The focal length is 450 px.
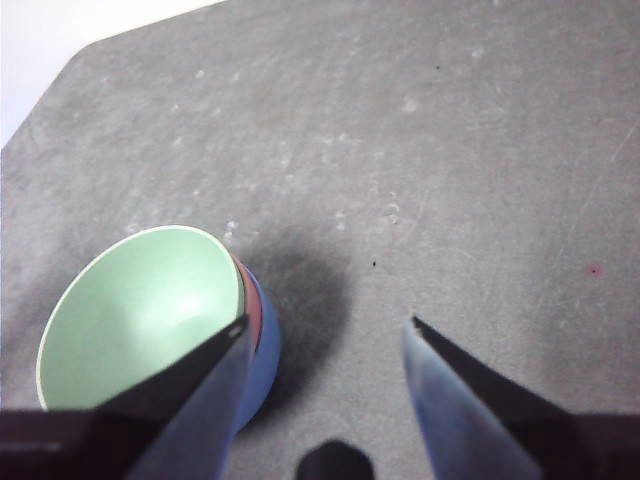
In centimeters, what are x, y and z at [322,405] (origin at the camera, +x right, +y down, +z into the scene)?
(-0.4, 12.2, 33.0)

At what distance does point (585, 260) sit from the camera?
0.312 m

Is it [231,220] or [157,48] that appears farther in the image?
[157,48]

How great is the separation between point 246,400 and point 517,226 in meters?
0.233

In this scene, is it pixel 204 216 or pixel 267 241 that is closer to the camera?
pixel 267 241

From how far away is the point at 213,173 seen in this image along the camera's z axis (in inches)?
20.75

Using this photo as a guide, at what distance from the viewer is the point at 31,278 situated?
0.554 metres

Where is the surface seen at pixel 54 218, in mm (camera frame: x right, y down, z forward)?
(-367, -27, 608)

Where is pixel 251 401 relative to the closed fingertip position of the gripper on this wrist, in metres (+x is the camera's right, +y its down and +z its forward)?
(-0.052, 0.079, 0.179)

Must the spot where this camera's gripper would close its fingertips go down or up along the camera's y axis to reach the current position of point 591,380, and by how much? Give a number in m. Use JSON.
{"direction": "down", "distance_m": 0.056}

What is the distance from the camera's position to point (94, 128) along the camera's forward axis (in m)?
0.705

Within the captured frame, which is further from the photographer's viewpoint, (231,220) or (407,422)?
(231,220)

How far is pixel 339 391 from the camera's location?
1.086ft

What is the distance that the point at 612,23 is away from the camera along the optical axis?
0.415 m

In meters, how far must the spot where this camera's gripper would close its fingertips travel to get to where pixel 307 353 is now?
0.242

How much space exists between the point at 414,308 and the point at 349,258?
2.96 inches

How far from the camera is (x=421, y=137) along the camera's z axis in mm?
430

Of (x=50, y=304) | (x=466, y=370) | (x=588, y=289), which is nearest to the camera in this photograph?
(x=466, y=370)

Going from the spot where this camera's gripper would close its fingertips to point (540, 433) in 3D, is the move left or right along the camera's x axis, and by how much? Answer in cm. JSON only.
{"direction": "right", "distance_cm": 2.9}

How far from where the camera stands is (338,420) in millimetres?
320

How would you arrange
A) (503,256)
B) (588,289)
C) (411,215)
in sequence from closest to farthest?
(588,289) < (503,256) < (411,215)

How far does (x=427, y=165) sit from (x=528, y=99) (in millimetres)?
106

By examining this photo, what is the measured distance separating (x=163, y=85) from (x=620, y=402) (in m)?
0.686

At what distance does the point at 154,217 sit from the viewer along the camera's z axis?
0.526 metres

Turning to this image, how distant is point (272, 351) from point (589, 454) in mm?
286

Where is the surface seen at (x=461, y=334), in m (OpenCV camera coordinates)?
(0.093, 0.067, 0.317)

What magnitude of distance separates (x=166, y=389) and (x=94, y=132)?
0.719 meters
